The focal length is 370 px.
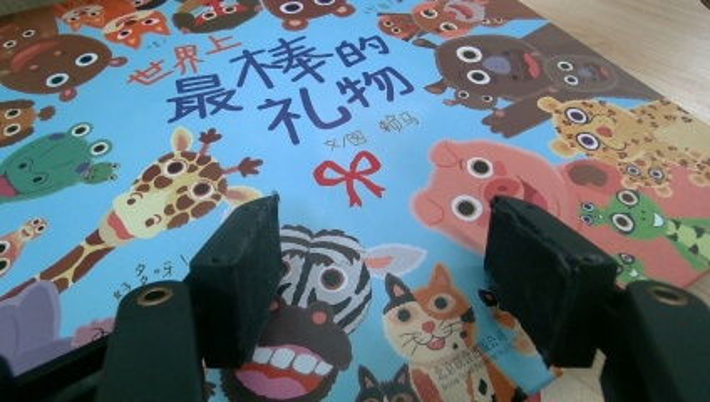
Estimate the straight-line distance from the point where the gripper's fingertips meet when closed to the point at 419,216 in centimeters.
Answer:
1.3

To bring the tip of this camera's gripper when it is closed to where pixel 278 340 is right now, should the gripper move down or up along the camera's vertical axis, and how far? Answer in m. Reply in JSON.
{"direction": "down", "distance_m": 0.031}

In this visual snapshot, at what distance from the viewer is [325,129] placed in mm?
138

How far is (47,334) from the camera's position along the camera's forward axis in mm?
96

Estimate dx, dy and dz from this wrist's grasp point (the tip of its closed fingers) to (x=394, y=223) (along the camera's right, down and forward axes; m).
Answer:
(0.004, 0.001, 0.003)

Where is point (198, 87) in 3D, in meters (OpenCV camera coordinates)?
(-0.065, -0.047, 0.152)

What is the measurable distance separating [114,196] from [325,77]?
0.092 meters

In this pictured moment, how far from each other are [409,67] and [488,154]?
5.6 centimetres

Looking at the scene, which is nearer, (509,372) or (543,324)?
(543,324)

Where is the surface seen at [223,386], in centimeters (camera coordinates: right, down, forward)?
(-3.2, 4.5, 8.8)

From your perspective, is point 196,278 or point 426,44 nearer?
point 196,278

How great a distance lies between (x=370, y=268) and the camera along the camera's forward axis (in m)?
0.107

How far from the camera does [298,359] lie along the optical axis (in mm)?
94

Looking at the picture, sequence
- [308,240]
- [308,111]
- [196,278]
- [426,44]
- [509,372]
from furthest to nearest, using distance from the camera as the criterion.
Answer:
[426,44] > [308,111] > [308,240] > [509,372] > [196,278]

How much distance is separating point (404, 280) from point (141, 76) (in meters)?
0.141

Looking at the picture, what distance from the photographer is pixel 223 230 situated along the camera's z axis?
7.2 centimetres

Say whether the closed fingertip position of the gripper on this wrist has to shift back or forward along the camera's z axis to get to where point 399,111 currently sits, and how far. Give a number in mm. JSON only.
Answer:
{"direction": "forward", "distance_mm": 32}

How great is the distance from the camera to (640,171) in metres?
0.127

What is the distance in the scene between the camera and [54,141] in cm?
13.5

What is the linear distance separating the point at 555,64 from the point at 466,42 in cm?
4.0

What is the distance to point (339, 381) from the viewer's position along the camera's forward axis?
0.298 ft

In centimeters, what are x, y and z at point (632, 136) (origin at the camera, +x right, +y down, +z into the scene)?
(10.5, -2.4, 13.6)

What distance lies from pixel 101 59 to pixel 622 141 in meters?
0.220

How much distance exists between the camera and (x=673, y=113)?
14.3 centimetres

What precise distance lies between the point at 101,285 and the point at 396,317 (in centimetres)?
8.5

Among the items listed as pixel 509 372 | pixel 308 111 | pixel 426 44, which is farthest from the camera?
pixel 426 44
